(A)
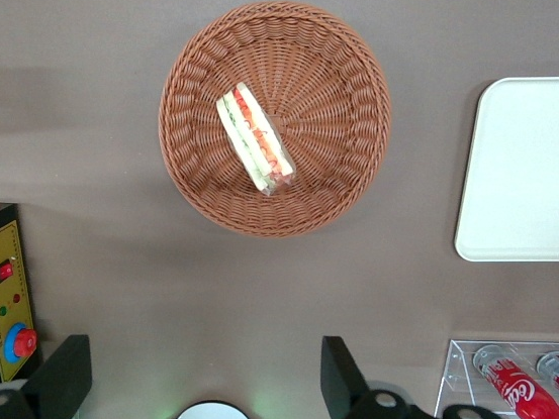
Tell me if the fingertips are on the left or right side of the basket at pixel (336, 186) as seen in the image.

left

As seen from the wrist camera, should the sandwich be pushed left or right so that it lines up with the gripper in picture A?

left

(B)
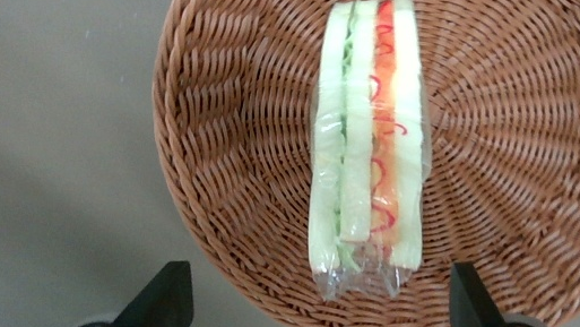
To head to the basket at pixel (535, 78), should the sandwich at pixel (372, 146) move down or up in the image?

up

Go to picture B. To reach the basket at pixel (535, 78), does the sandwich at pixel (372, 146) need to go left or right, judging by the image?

right

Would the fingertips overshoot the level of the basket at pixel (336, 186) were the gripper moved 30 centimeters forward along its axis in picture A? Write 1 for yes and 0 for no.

0

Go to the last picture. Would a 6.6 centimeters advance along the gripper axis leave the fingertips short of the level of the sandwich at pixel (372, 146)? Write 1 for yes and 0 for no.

0

